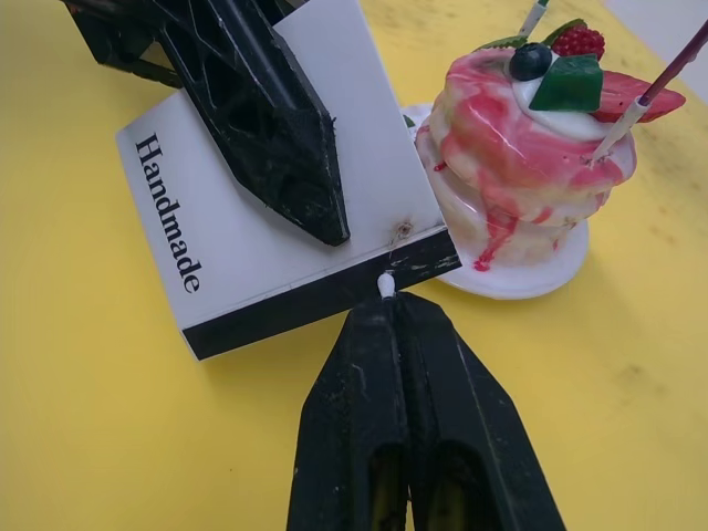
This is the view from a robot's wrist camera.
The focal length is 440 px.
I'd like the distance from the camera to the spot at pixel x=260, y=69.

Around 94 mm

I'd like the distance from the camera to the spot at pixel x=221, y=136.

Around 103 mm

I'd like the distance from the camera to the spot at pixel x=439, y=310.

Around 88 mm

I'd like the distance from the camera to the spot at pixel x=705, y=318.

Around 229 mm

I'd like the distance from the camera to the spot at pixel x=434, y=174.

Around 192 mm

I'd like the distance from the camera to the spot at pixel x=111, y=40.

Around 116 mm

